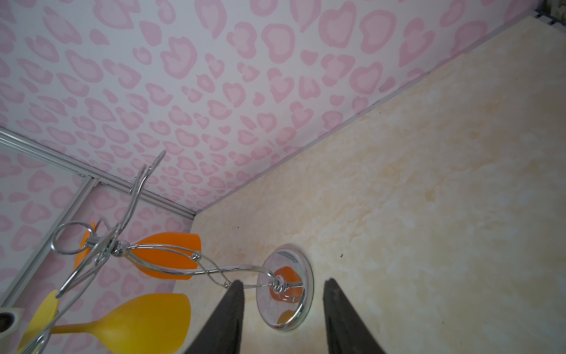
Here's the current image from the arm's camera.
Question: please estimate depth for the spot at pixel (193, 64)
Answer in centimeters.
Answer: 45.8 centimeters

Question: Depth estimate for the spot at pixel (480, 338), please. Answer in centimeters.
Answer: 22.4 centimeters

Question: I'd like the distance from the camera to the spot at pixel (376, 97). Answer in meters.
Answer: 0.495 meters

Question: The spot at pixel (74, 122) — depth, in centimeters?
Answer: 59.3 centimeters

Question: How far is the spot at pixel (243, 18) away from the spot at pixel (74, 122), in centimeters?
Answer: 60.0 centimeters

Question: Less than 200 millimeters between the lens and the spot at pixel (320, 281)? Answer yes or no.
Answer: no

